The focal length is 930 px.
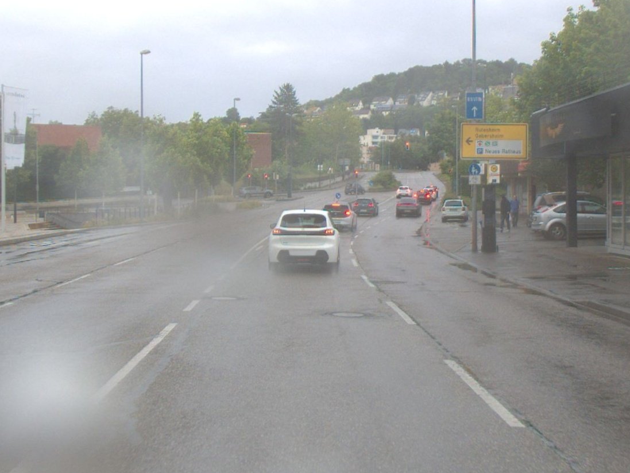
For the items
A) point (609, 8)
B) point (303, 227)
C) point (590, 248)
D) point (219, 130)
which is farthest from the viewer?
point (219, 130)

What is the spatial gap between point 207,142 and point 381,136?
127 feet

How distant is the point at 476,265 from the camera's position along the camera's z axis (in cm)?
2531

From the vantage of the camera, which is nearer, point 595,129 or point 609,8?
point 595,129

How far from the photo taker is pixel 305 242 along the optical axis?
2142 cm

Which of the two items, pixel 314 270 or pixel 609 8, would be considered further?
pixel 609 8

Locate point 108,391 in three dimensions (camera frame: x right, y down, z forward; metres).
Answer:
(-1.75, 1.25, 7.91)

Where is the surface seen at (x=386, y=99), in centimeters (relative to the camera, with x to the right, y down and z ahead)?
(246, -453, 3204)

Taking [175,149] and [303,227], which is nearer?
[303,227]

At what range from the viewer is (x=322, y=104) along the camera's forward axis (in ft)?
106

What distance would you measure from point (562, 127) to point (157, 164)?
3707 cm

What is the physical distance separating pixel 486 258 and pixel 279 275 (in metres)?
8.68

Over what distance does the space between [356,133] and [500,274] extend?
1152 cm

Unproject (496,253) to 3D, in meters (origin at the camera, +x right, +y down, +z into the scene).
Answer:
(5.81, 0.51, 29.72)

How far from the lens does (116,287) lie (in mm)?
18120

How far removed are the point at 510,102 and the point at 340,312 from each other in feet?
121

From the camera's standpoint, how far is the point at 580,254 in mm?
27605

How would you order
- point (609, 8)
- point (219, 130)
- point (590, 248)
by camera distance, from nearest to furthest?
point (590, 248), point (609, 8), point (219, 130)

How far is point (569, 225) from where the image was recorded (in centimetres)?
3143

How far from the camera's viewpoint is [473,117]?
1258 inches

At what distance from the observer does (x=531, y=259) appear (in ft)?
85.8

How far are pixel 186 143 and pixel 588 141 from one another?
38.4m

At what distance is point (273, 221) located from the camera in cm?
2140
